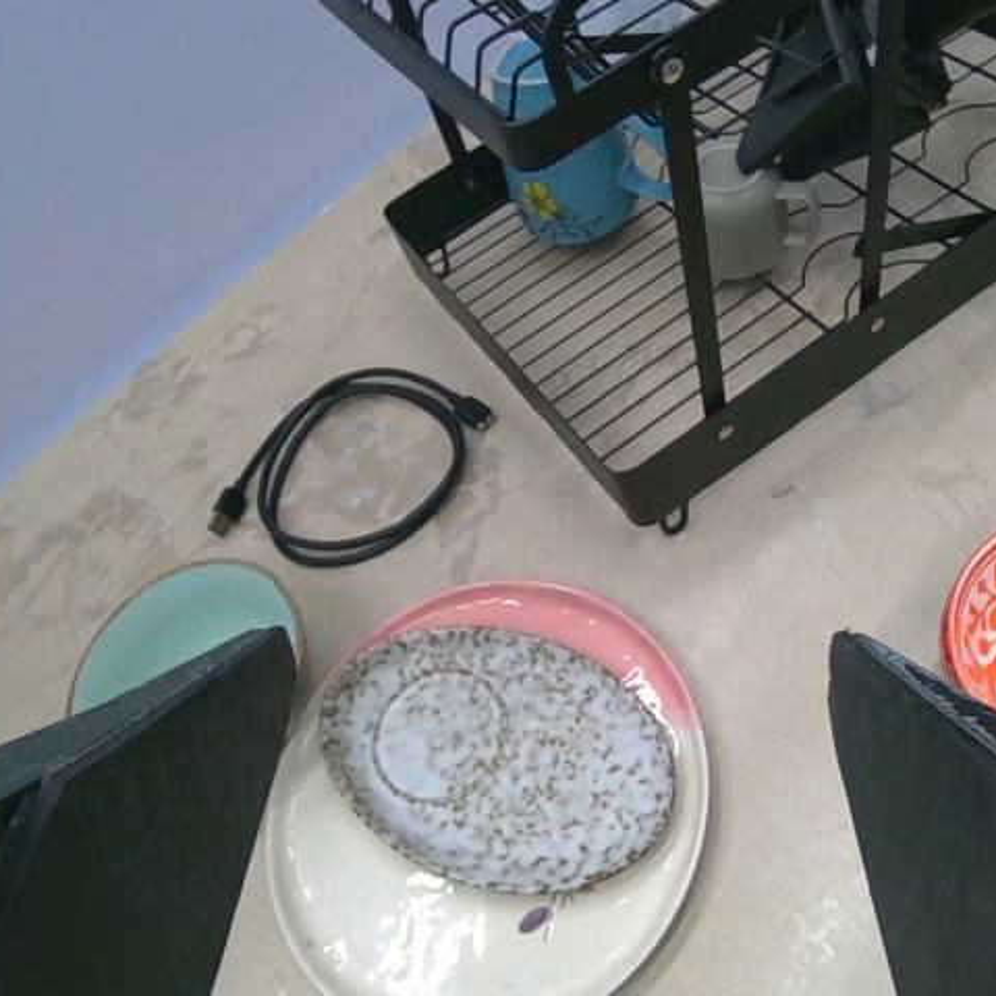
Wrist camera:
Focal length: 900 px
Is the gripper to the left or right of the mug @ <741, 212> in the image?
left
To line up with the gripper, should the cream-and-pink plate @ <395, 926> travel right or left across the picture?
right
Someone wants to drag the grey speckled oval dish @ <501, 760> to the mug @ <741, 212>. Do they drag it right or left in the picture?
right
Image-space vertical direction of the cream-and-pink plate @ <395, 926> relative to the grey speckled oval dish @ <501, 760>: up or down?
down
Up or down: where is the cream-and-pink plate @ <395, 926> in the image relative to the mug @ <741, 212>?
down
